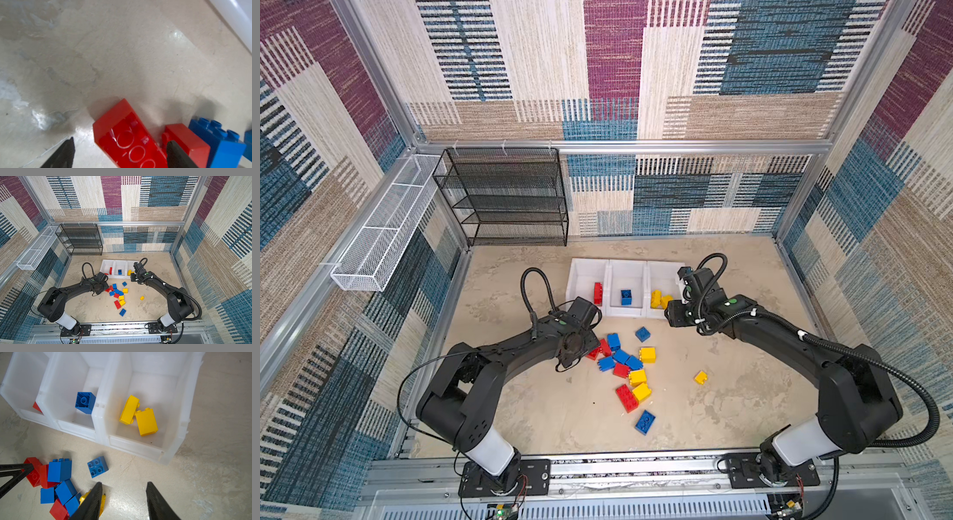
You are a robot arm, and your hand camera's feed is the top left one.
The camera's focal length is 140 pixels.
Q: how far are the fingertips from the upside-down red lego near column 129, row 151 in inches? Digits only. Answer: 0.3
